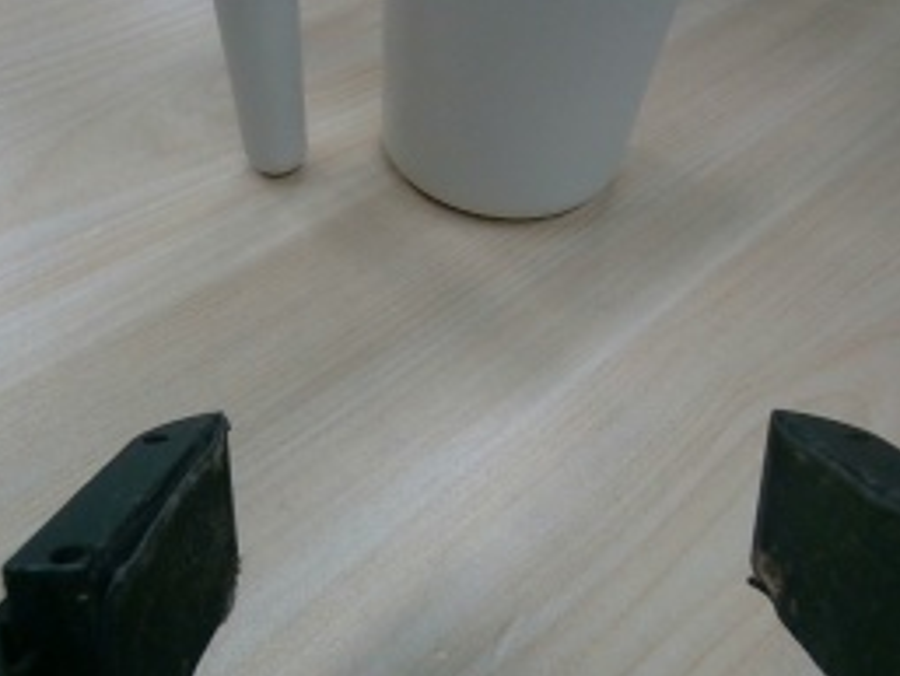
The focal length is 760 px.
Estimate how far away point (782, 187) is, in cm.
23.1
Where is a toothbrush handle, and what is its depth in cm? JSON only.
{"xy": [260, 43], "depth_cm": 18.4}
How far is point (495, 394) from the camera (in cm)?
17.5
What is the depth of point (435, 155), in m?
0.201
